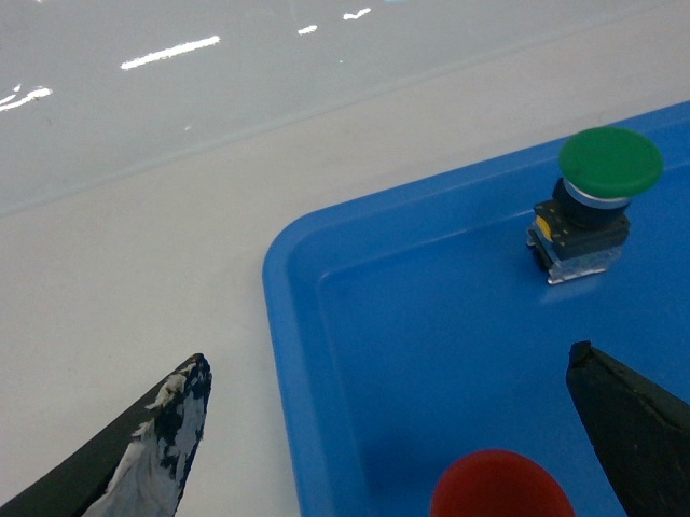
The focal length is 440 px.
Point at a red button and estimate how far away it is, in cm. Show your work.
Position in the image: (501, 487)
Opposite edges: (438, 483), (557, 483)
Span in the image = 557 - 438 = 119 px
True span ≈ 3.1 cm
Distance = focal length · true span / span in the image = 440 · 3.1 / 119 = 11.5 cm
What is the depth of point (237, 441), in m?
0.204
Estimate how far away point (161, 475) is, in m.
0.077
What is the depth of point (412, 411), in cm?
20.0
